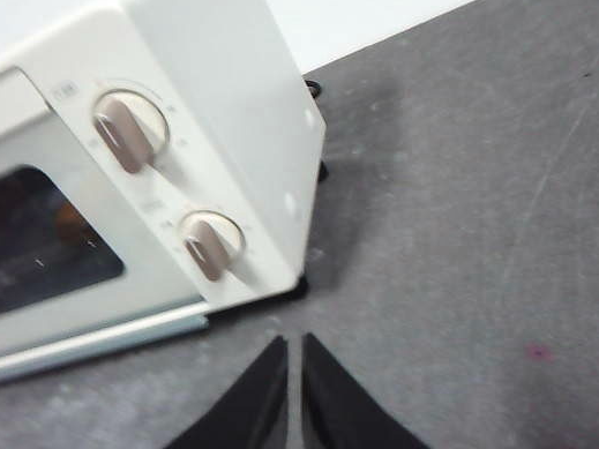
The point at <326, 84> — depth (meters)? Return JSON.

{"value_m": 0.653}

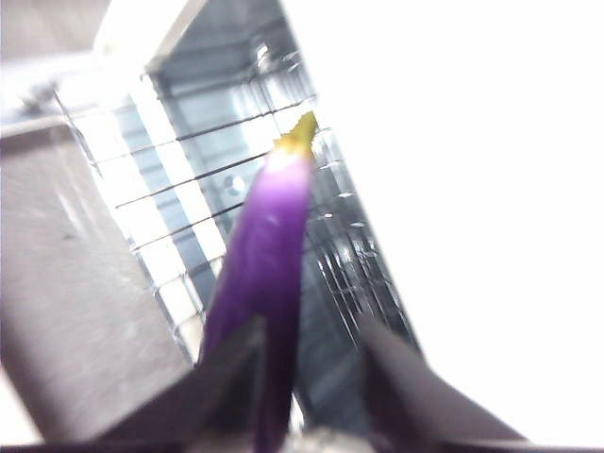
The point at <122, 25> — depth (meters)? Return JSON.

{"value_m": 0.220}

